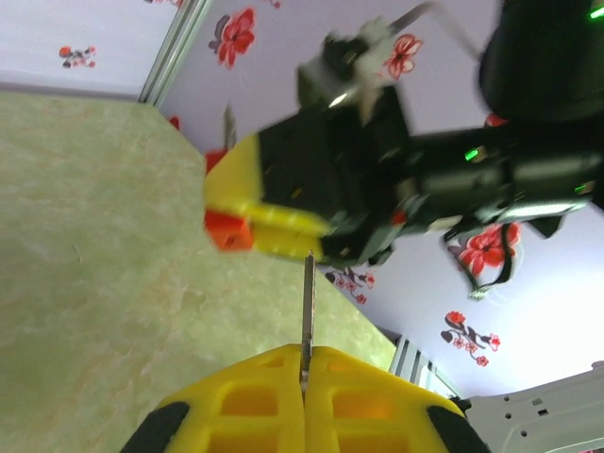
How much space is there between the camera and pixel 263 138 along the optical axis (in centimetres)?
17.0

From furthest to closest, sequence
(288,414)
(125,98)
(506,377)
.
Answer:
(125,98)
(506,377)
(288,414)

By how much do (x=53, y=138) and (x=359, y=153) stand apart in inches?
21.07

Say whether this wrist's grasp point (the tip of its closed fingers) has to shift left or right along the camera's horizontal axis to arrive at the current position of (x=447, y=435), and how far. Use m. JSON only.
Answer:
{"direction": "right", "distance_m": 0.021}

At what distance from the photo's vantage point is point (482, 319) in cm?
66.3

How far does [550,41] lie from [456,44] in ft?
1.632

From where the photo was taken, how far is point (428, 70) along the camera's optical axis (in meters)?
0.608

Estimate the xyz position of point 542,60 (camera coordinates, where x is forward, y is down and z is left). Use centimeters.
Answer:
(16.1, -7.2, -10.5)

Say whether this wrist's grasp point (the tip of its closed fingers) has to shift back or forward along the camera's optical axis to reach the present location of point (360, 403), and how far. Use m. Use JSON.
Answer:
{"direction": "back", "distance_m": 0.023}

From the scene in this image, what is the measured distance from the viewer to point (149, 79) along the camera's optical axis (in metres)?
0.788

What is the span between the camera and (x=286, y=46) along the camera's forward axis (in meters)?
0.688

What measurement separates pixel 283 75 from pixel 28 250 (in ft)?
1.677

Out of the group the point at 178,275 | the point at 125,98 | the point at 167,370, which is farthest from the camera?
the point at 125,98

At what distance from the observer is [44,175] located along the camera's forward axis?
47.4cm

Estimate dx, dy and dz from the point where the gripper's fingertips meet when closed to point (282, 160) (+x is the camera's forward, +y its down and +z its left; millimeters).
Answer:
(71, -59, 10)

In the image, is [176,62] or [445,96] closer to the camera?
[445,96]

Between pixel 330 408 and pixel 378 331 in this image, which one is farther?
pixel 378 331

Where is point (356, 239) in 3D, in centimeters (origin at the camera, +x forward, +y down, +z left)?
(20.5, 0.7, -3.0)

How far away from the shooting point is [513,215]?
196 millimetres

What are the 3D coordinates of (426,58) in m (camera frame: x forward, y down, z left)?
(0.606, -0.275, -0.204)

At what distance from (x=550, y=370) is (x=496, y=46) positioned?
2.176 feet

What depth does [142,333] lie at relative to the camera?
39.9 centimetres

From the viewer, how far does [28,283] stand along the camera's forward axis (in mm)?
363

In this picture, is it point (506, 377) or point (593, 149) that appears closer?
point (593, 149)

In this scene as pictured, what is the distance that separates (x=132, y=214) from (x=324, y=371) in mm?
507

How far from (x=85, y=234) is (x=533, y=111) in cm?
46.6

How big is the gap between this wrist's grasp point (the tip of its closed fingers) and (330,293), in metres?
0.597
